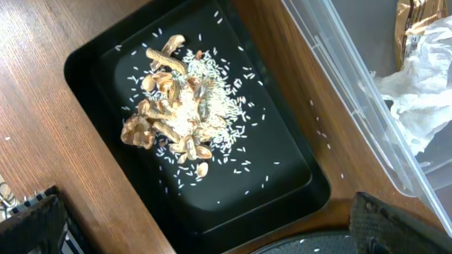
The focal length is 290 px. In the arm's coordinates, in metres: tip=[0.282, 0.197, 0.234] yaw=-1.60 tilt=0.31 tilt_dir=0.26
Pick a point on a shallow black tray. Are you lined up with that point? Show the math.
Shallow black tray: at (212, 216)
Going straight down, the gripper lands at: (228, 102)
Gap right in the image ≈ -0.017 m
Gap up in the image ≈ -0.146 m
Image right, in the arm's axes = (cos(yaw), sin(yaw)) = (cos(-1.60), sin(-1.60)) = (-0.029, -1.000)
Image up, in the arm's axes = (-sin(yaw), cos(yaw)) = (1.000, -0.029)
Move = gap right * image right + gap up * image up = -0.017 * (-0.029, -1.000) + (-0.146) * (1.000, -0.029) = (-0.146, 0.021) m
Target = tip + move = (0.282, 0.197) + (-0.146, 0.021) = (0.136, 0.218) m
Distance to move = sqrt((-0.146)^2 + 0.021^2) = 0.148 m
Lined up (within 0.02 m)? 0.148 >= 0.02, so no
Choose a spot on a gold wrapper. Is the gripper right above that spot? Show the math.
Gold wrapper: at (422, 7)
Going straight down, the gripper lands at: (228, 102)
Gap right in the image ≈ 0.179 m
Gap up in the image ≈ 0.097 m
Image right, in the arm's axes = (cos(yaw), sin(yaw)) = (cos(-1.60), sin(-1.60)) = (-0.029, -1.000)
Image up, in the arm's axes = (-sin(yaw), cos(yaw)) = (1.000, -0.029)
Move = gap right * image right + gap up * image up = 0.179 * (-0.029, -1.000) + 0.097 * (1.000, -0.029) = (0.092, -0.182) m
Target = tip + move = (0.282, 0.197) + (0.092, -0.182) = (0.374, 0.015) m
Distance to move = sqrt(0.092^2 + (-0.182)^2) = 0.204 m
Lined up (within 0.02 m)? 0.204 >= 0.02, so no
